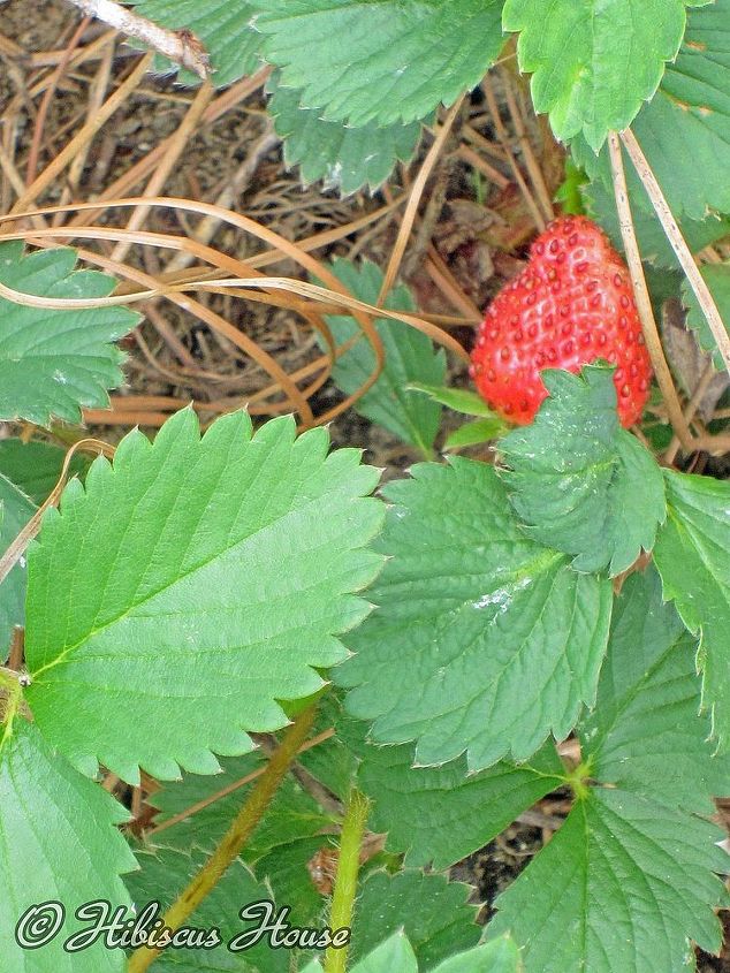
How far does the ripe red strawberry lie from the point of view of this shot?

about 26.8 centimeters

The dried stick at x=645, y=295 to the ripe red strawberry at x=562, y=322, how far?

about 2.0 centimeters

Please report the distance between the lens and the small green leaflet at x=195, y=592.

about 23.5 centimeters

